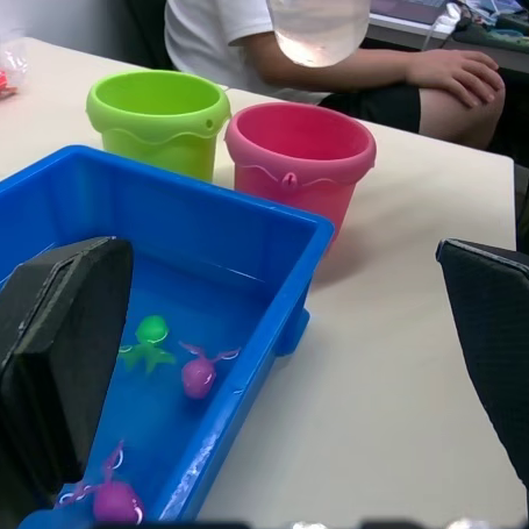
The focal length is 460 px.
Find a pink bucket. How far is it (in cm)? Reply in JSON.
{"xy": [285, 163], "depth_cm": 30.1}
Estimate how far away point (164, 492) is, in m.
0.148
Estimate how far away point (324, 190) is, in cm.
31.3
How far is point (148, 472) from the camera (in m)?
0.215
